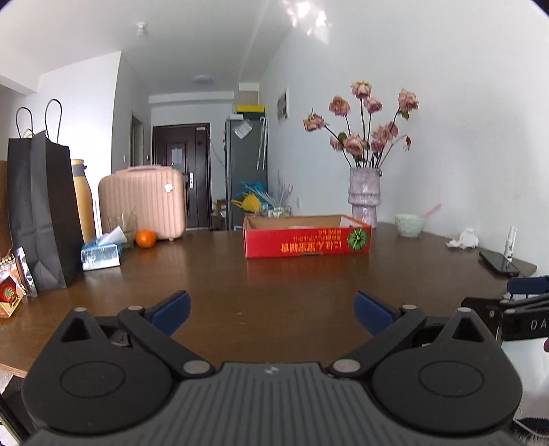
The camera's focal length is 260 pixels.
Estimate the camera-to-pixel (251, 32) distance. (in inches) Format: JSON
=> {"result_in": 88.0}
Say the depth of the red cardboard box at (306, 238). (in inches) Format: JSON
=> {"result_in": 24.0}
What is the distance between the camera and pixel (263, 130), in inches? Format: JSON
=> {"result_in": 128.7}
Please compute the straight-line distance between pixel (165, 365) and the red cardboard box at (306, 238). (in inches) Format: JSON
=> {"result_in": 22.1}
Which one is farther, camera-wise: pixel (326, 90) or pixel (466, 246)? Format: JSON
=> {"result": "pixel (326, 90)"}
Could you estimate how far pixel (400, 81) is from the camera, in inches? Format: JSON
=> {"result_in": 34.6}
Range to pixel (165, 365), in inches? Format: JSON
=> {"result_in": 2.4}
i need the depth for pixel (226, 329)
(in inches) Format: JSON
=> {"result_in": 12.1}
